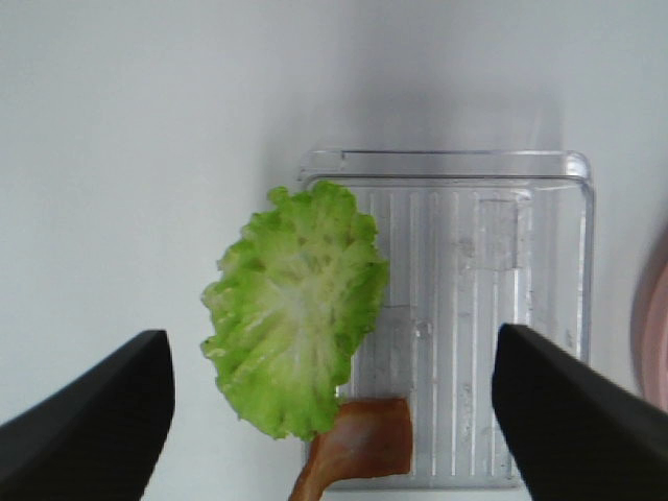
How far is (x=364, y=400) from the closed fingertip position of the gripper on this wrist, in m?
0.182

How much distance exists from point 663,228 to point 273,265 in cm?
22.1

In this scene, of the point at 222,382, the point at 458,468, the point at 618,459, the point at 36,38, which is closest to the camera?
the point at 618,459

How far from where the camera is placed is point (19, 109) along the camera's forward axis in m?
0.268

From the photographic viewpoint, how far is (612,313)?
29.0 cm

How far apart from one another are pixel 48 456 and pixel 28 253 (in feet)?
0.784

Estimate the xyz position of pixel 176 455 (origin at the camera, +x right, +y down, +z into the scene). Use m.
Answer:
(-0.086, 0.127, 0.289)

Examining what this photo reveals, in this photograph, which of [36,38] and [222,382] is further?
[36,38]

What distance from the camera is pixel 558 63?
0.277 meters

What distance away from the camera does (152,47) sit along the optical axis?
26.8cm

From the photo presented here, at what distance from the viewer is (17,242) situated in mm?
274

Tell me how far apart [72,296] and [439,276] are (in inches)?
7.83

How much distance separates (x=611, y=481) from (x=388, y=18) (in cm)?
24.5

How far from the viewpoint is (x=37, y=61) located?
0.873ft

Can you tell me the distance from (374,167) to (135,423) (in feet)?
0.662

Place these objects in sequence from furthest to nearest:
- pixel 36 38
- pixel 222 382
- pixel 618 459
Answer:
1. pixel 36 38
2. pixel 222 382
3. pixel 618 459

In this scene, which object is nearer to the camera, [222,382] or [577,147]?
[222,382]

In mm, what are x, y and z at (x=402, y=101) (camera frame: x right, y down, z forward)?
(38, -67, 276)

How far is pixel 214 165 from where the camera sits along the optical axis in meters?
0.275

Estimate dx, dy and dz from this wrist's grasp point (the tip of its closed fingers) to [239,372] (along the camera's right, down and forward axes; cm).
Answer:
(-3.6, 2.5, 8.1)

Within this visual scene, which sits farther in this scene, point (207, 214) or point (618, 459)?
point (207, 214)

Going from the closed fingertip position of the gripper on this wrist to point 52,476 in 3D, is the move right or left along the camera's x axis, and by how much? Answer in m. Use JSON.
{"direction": "left", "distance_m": 0.038}

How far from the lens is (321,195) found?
0.230 metres

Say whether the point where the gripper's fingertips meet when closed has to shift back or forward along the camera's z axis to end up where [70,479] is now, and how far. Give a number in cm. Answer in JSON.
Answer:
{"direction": "back", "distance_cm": 4.5}

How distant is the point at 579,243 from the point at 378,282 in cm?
11.4

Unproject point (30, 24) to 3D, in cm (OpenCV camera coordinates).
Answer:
(-15.3, -10.3, 26.4)

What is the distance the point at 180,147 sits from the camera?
273 millimetres
